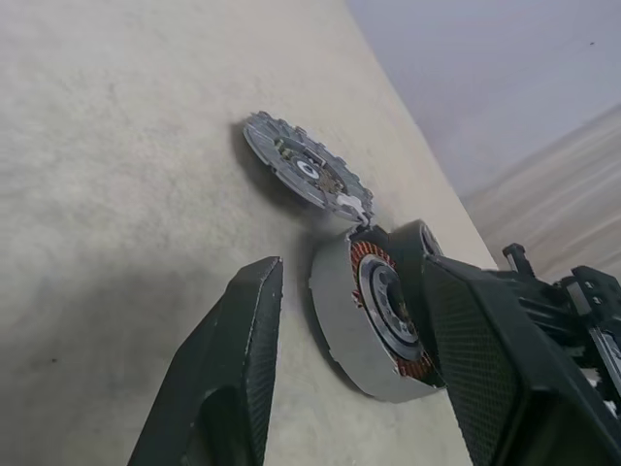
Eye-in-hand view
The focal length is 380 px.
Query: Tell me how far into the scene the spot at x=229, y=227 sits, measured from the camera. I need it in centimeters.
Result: about 15.5cm
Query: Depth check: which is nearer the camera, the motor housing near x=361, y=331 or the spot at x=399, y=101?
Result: the motor housing near x=361, y=331
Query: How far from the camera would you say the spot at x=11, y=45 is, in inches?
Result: about 4.7in
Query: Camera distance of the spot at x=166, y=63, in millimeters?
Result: about 176mm
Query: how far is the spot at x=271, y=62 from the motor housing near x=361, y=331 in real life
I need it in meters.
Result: about 0.207m
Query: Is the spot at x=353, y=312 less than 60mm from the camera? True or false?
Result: false
